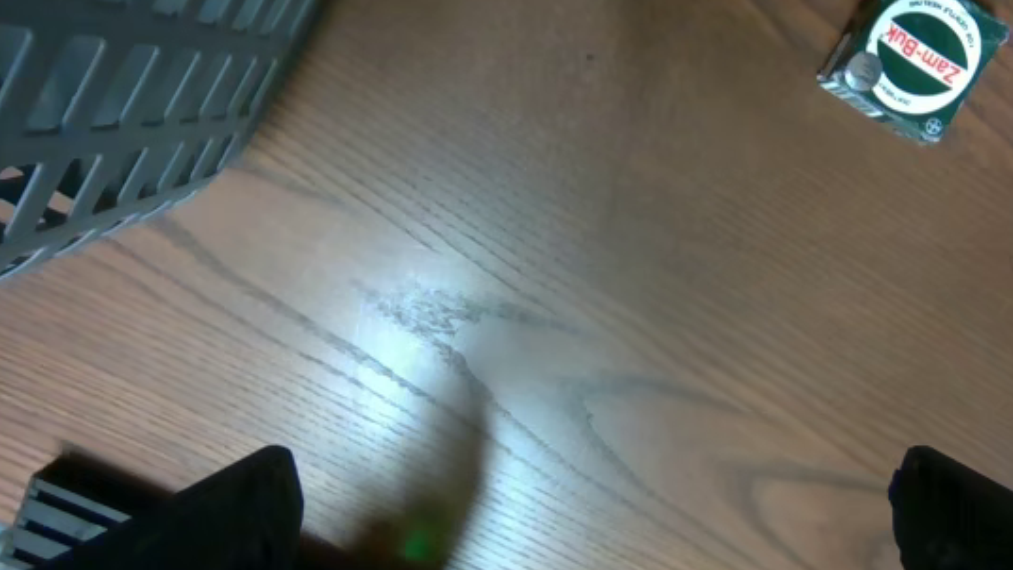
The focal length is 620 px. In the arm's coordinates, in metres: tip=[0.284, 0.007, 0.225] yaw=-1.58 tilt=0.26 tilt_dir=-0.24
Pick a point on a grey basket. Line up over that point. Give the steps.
Grey basket: at (148, 17)
Where the gripper would land: (561, 240)
Gap right in the image: about -0.111 m
Gap up in the image: about 0.083 m
Image right, in the arm's axes = (cos(yaw), sin(yaw)) = (cos(-1.58), sin(-1.58)) = (-0.009, -1.000)
Image up, in the arm's axes = (-sin(yaw), cos(yaw)) = (1.000, -0.009)
Move = gap right * image right + gap up * image up = -0.111 * (-0.009, -1.000) + 0.083 * (1.000, -0.009) = (0.084, 0.110) m
Goal = tip + move = (0.284, 0.007) + (0.084, 0.110) = (0.368, 0.117) m
Distance to move = sqrt(0.084^2 + 0.110^2) = 0.138 m
Lined up to begin with (within 0.02 m)? 0.138 >= 0.02, so no
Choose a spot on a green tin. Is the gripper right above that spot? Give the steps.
Green tin: at (919, 42)
Where the gripper would land: (561, 240)
Gap right in the image: about 0.167 m
Gap up in the image: about 0.101 m
Image right, in the arm's axes = (cos(yaw), sin(yaw)) = (cos(-1.58), sin(-1.58)) = (-0.009, -1.000)
Image up, in the arm's axes = (-sin(yaw), cos(yaw)) = (1.000, -0.009)
Move = gap right * image right + gap up * image up = 0.167 * (-0.009, -1.000) + 0.101 * (1.000, -0.009) = (0.099, -0.168) m
Goal = tip + move = (0.284, 0.007) + (0.099, -0.168) = (0.383, -0.161) m
Distance to move = sqrt(0.099^2 + (-0.168)^2) = 0.195 m
Lined up (within 0.02 m)? 0.195 >= 0.02, so no
